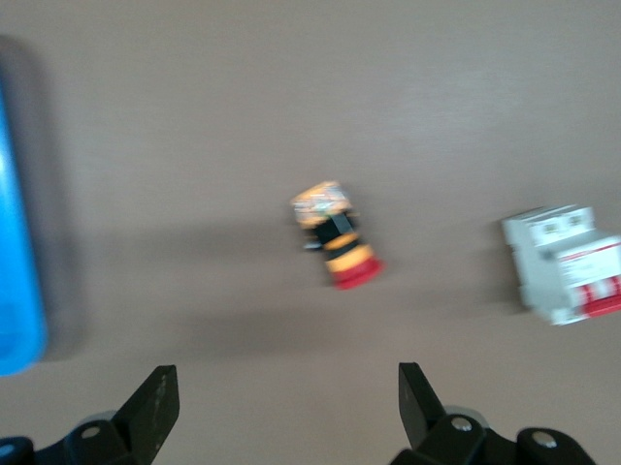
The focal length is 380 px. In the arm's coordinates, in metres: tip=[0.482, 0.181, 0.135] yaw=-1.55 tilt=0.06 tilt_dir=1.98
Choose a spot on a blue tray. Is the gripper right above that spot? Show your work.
Blue tray: at (22, 320)
Where the gripper would land: (307, 283)
Gap right in the picture ≈ -0.216 m
Gap up in the picture ≈ -0.021 m
Picture right, in the arm's axes = (cos(yaw), sin(yaw)) = (cos(-1.55), sin(-1.55)) = (0.021, -1.000)
Picture up, in the arm's axes = (-sin(yaw), cos(yaw)) = (1.000, 0.021)
Move = gap right · picture right + gap up · picture up = -0.216 · (0.021, -1.000) + (-0.021) · (1.000, 0.021) = (-0.026, 0.216) m
New position = tip + move = (0.482, 0.181) + (-0.026, 0.216) = (0.456, 0.397) m
Length of the move = √((-0.026)² + 0.216²) = 0.218 m
Lined up (within 0.02 m)? 0.218 ≥ 0.02, so no
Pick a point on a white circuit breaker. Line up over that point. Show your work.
White circuit breaker: at (568, 261)
Where the gripper would land: (307, 283)
Gap right in the picture ≈ 0.166 m
Gap up in the picture ≈ 0.031 m
Picture right, in the arm's axes = (cos(yaw), sin(yaw)) = (cos(-1.55), sin(-1.55)) = (0.021, -1.000)
Picture up, in the arm's axes = (-sin(yaw), cos(yaw)) = (1.000, 0.021)
Move = gap right · picture right + gap up · picture up = 0.166 · (0.021, -1.000) + 0.031 · (1.000, 0.021) = (0.034, -0.165) m
New position = tip + move = (0.482, 0.181) + (0.034, -0.165) = (0.516, 0.016) m
Length of the move = √(0.034² + (-0.165)²) = 0.168 m
Lined up to begin with (within 0.02 m)? 0.168 ≥ 0.02, so no
